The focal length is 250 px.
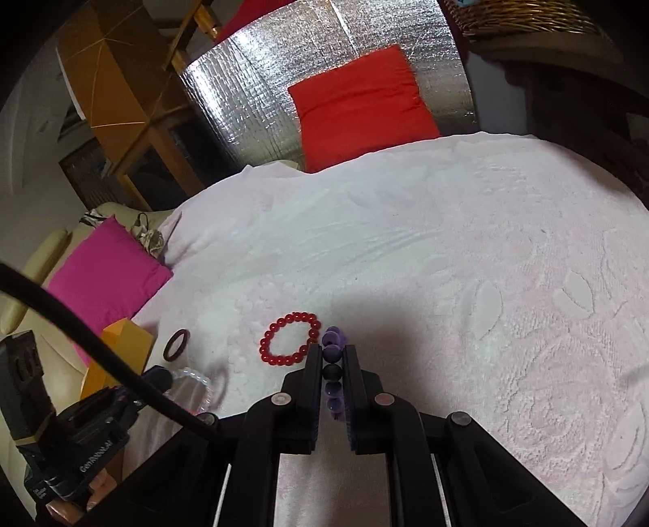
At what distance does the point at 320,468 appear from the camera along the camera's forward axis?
142mm

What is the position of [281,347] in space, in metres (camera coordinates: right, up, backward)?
(-0.045, -0.059, -0.231)

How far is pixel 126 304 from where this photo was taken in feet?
1.574

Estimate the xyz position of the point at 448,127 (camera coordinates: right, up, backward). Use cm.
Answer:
(42.0, 55.5, -67.4)

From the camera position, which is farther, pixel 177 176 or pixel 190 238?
pixel 177 176

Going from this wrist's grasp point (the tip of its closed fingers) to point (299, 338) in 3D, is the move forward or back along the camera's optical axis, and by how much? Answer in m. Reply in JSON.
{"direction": "forward", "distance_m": 0.101}

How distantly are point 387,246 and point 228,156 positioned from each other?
0.991m

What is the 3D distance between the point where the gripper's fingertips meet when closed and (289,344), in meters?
0.110

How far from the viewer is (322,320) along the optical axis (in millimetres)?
234

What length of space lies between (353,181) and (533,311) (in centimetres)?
36.6

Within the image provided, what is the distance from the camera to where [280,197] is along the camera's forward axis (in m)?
0.528

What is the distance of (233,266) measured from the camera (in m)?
0.393

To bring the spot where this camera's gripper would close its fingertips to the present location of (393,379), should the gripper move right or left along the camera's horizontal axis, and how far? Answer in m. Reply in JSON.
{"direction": "right", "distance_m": 0.046}

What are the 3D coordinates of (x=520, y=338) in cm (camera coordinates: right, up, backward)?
(14.5, -4.0, -14.5)

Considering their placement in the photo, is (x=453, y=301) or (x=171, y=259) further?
(x=171, y=259)

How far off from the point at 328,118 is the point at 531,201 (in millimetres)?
616

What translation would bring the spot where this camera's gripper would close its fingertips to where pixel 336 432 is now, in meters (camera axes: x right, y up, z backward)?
(0.004, -0.069, -0.029)

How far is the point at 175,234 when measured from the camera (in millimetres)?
620

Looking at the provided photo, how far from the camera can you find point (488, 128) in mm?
637

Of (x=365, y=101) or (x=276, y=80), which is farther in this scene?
(x=276, y=80)

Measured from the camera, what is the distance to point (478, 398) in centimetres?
13.4

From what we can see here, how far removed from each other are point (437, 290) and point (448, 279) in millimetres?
16

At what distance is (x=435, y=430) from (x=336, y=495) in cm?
11.5

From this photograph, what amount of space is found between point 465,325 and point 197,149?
3.600 ft

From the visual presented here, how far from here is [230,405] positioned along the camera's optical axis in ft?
0.690

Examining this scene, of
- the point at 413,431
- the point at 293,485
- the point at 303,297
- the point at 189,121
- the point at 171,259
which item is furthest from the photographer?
the point at 189,121

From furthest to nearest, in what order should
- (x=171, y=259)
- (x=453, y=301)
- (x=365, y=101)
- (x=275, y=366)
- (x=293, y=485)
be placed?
(x=171, y=259) > (x=365, y=101) > (x=275, y=366) > (x=453, y=301) > (x=293, y=485)
